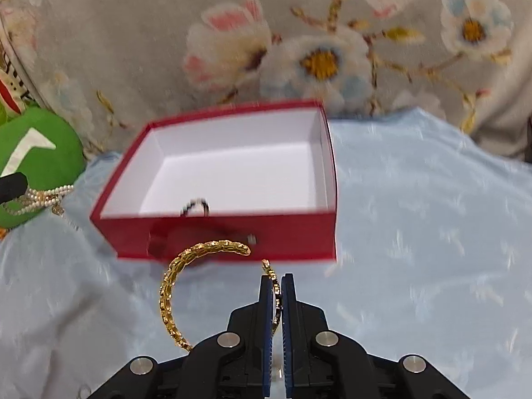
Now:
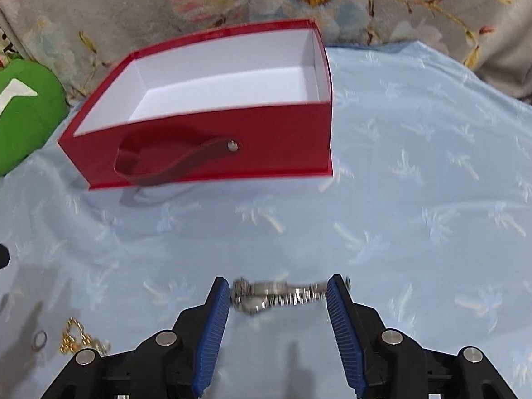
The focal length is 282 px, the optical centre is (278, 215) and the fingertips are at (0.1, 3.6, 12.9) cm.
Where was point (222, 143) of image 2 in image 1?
[243, 236]
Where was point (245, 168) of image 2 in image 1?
[262, 253]
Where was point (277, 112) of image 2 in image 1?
[291, 219]
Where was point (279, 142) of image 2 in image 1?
[291, 237]
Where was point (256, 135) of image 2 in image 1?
[272, 232]
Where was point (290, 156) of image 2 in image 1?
[300, 247]
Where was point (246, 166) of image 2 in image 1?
[262, 252]
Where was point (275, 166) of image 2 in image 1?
[288, 253]
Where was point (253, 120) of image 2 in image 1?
[270, 222]
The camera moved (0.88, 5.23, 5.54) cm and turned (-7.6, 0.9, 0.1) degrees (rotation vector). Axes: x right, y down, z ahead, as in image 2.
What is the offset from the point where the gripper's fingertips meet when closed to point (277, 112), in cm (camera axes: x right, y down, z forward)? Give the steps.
Same point in image 1: (291, 219)
Lens distortion: too large to triangulate
Estimated depth ≈ 23.5 cm
Right of the camera ≈ -0.1 cm
Down from the camera ≈ -9.0 cm
Offset = (right, down, depth) - fingertips = (-0.1, -9.0, 23.5) - (0.1, 3.6, 12.9) = (-0.2, -12.6, 10.6) cm
If I closed now, would that point be between the fingertips? no
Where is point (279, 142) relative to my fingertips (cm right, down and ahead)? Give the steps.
Same point in image 1: (291, 237)
Lens distortion: small
Without the rotation = (291, 237) rotated by (7.6, -0.9, -0.1) degrees = (287, 200)
Disparity in y = 200 - 142 = 58 px
Pixels from centre = 200 - 215 = -15 px
Depth = (focal length × move down - pixels from centre × move ahead) / disparity = (282 × 5.23 - (-15) × 5.54) / 58 = (1474.86 - (-83.1)) / 58 = 1557.96 / 58 = 26.9 cm
Right of the camera ≈ 0.1 cm
Down from the camera ≈ -7.2 cm
Offset = (right, down, depth) - fingertips = (0.1, -7.2, 26.9) - (0.1, 3.6, 12.9) = (0.0, -10.8, 14.0) cm
If I closed now, would that point be between the fingertips? no
